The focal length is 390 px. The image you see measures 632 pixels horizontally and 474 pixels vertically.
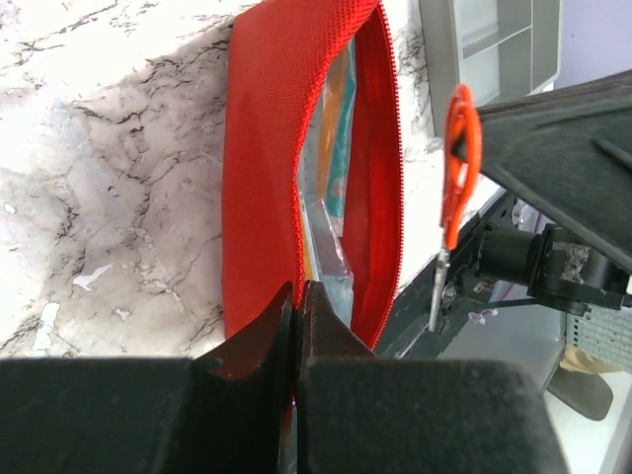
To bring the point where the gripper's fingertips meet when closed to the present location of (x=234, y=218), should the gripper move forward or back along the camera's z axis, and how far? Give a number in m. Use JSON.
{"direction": "forward", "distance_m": 0.043}

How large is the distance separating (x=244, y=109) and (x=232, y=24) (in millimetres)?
74

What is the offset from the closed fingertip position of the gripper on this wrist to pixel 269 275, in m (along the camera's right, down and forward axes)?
(-0.013, -0.005, 0.008)

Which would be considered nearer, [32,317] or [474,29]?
[32,317]

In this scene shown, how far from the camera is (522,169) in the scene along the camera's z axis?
0.361 ft

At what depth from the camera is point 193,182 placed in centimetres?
21.2

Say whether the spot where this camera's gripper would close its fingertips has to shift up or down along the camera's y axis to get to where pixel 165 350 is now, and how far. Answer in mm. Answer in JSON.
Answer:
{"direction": "down", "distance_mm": 43}

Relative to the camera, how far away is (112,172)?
183 millimetres

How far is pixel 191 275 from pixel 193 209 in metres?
0.04

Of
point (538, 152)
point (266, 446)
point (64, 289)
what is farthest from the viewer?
point (64, 289)

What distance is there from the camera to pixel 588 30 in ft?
1.70

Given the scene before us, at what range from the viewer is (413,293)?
0.40 meters

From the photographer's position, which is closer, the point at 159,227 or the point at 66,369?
the point at 66,369

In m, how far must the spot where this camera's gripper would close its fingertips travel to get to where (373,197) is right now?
0.05

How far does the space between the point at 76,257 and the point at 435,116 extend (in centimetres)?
30.6

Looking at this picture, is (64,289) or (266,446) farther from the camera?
(64,289)

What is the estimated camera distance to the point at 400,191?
0.17 m

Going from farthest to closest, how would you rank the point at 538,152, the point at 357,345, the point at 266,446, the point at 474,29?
the point at 474,29 > the point at 538,152 > the point at 357,345 > the point at 266,446

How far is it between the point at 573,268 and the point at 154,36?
39.5 cm

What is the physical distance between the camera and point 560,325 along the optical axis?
84.0 centimetres

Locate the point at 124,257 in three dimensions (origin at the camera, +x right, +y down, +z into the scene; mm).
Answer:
(-99, 8, 195)

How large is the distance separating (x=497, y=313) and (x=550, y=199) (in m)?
0.49

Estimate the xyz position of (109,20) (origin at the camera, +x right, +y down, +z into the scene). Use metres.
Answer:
(-0.094, -0.099, 0.170)

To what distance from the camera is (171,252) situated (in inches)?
8.32

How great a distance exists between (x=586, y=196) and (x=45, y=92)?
204 mm

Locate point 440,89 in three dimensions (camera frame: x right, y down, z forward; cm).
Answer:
(10.6, -13.3, 33.6)

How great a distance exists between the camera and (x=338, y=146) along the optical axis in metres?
0.16
